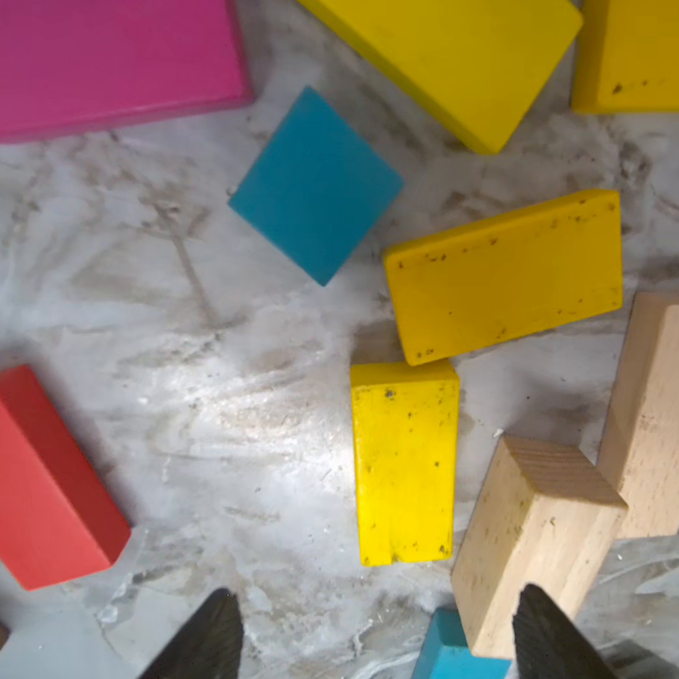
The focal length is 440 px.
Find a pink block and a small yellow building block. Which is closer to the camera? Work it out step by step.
Pink block: pixel (66, 44), depth ≈ 8.7 cm
Small yellow building block: pixel (406, 400), depth ≈ 12.0 cm
Compare the depths: 8.7 < 12.0
Closer: pink block
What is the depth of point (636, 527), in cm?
14.3
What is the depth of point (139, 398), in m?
0.129
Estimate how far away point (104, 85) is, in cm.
8.9
